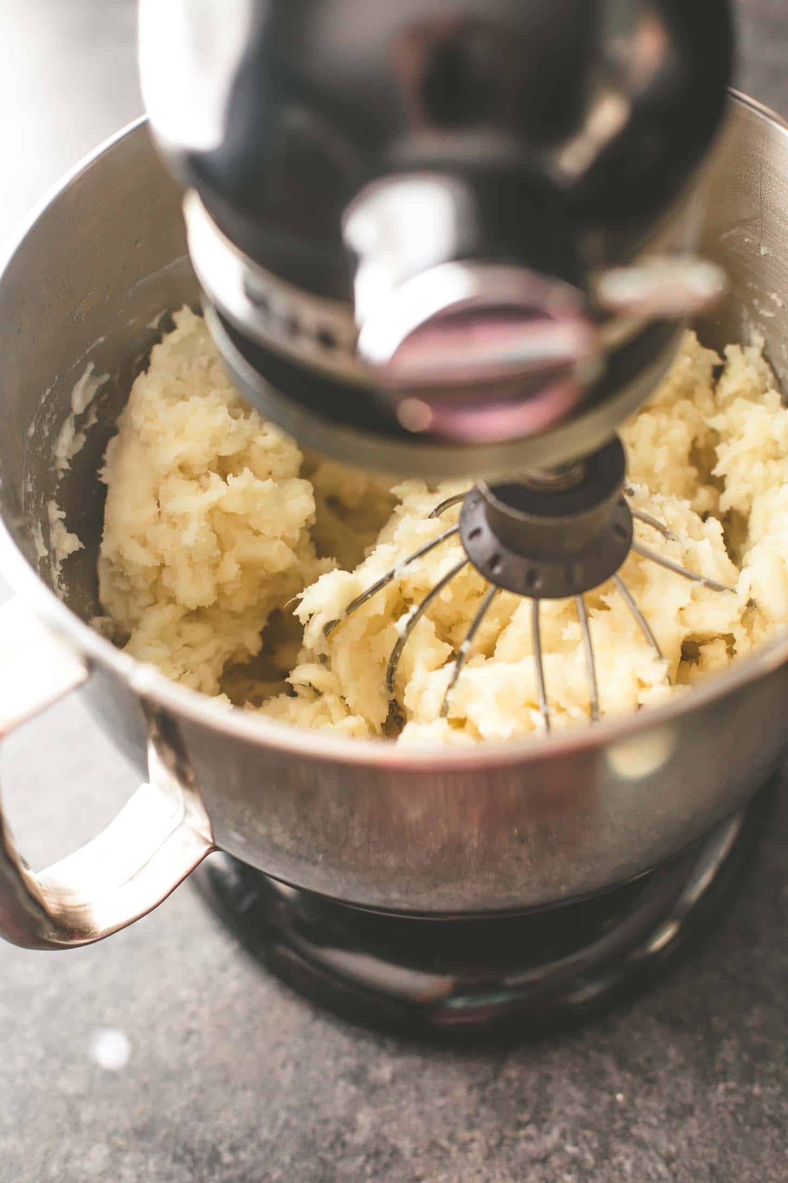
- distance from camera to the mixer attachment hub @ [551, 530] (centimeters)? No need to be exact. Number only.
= 42
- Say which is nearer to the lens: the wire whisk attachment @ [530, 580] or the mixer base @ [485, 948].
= wire whisk attachment
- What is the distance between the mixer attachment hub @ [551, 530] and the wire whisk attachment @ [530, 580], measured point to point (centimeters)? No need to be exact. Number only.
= 2
